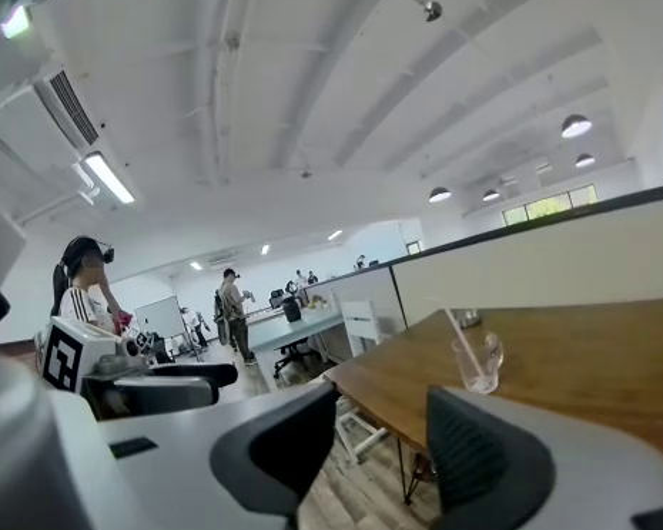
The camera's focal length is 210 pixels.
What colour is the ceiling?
White
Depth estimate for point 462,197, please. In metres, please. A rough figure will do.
5.4 m, roughly.
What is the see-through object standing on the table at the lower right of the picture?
A glass mug with a straw-like stick in it
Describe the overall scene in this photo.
This is a bright, open indoor workspace with a white ceiling, hanging lamps and a low partition. Several people are standing in the room among tables, chairs and equipment. Dark gripper fingers show at the bottom, in front of a table with a glass mug on it.
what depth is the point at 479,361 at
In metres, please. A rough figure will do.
Roughly 0.3 m from the viewpoint.
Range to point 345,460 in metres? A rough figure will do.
Roughly 1.0 m from the viewpoint.
